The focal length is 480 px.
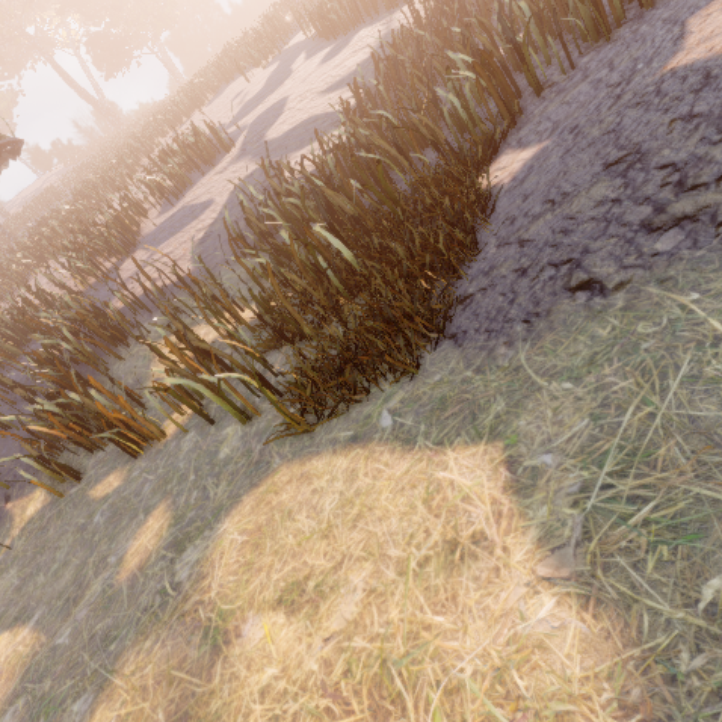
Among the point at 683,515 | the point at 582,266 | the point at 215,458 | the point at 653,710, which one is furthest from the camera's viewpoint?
the point at 215,458

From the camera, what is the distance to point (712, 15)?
519cm

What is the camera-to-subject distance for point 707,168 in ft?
11.4

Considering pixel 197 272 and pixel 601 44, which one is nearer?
pixel 601 44

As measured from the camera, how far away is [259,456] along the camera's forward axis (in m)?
4.81

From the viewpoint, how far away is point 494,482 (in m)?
2.73

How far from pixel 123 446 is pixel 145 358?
110 inches

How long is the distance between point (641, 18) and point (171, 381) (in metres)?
7.48

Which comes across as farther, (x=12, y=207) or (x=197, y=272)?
(x=12, y=207)

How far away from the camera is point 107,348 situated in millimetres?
9412

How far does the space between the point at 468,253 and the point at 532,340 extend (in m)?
1.85

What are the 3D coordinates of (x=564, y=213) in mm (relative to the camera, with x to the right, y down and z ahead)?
(1782, -1281, 4311)

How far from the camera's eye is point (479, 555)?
8.08 feet

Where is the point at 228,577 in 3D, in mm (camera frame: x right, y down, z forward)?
(-1038, 1707, 3711)

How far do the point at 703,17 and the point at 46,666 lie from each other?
9454 mm

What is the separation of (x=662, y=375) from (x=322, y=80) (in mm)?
15952

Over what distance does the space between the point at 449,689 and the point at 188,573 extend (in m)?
2.83

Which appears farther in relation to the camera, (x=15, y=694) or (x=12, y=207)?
(x=12, y=207)

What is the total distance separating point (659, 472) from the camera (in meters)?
2.18

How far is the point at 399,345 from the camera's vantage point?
165 inches

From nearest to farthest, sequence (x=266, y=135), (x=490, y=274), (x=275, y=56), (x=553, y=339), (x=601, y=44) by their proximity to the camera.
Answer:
1. (x=553, y=339)
2. (x=490, y=274)
3. (x=601, y=44)
4. (x=266, y=135)
5. (x=275, y=56)

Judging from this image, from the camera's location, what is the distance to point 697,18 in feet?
17.6

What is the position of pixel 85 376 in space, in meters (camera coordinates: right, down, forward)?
(-5.75, 0.35, 10.06)
